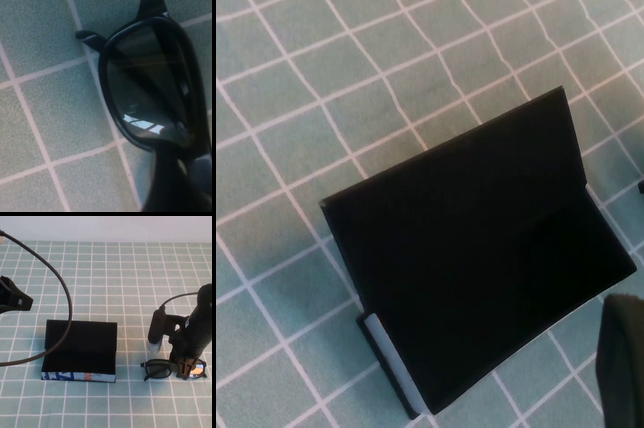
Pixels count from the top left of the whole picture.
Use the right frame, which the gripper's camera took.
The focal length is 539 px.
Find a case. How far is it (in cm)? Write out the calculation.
Pixel: (472, 268)
Edges: (358, 316), (594, 204)
Apparent size = sqrt((594 - 358)^2 + (316 - 204)^2) = 261 px
Physical size ≈ 16.7 cm
Distance from the camera = focal length * physical size / apparent size = 539 * 16.7 / 261 = 34.5 cm
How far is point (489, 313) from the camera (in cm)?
31.3
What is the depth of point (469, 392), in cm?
32.8
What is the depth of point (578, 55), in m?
0.43
